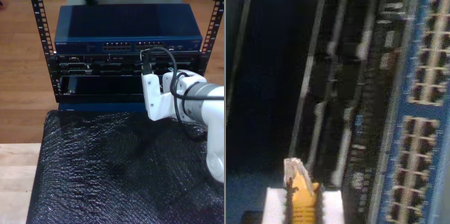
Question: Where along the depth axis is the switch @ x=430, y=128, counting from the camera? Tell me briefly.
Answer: The depth is 12.2 inches.

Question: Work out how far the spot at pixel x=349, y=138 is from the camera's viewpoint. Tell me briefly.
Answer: It's roughly 12.8 inches from the lens.

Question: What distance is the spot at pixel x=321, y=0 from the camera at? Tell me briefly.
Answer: Roughly 13.5 inches from the viewpoint.

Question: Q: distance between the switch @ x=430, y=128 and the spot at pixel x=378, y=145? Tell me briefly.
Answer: roughly 1.6 inches

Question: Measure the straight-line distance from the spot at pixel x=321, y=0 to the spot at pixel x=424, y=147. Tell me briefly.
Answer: Around 6.1 inches, point to point.

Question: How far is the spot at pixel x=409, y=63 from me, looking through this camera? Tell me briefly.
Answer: Looks like 12.5 inches.

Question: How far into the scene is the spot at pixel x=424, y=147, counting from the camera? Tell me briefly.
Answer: Roughly 12.3 inches from the viewpoint.

